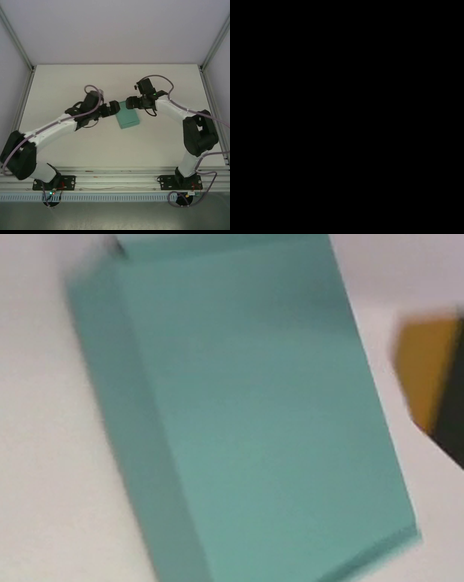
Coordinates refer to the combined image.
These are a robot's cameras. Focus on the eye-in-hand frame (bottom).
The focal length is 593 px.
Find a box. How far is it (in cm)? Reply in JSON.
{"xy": [242, 425], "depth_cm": 21.2}
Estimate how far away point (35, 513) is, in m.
0.215
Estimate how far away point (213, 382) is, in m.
0.209
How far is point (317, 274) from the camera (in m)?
0.247
